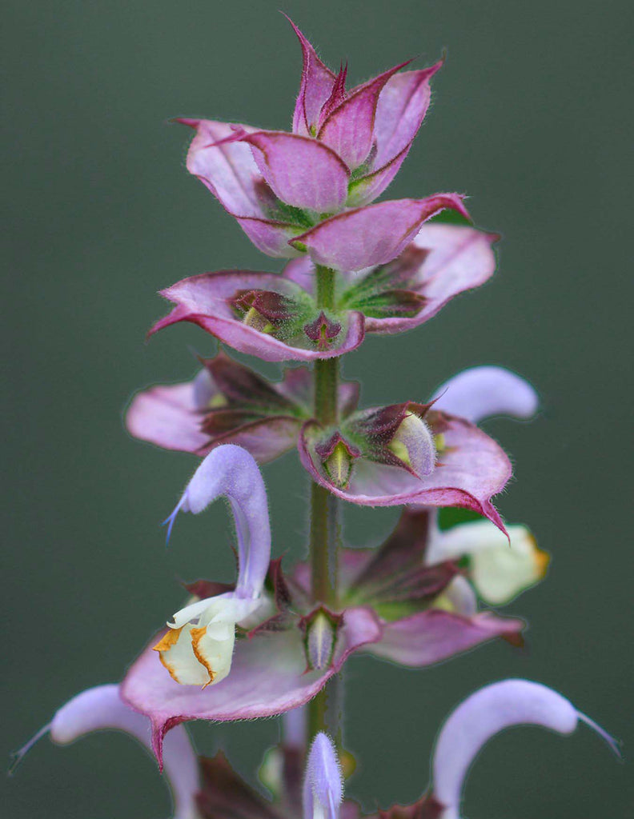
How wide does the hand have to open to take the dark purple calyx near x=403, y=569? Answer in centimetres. 0.8
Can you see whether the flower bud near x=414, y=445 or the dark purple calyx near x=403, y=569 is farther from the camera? dark purple calyx
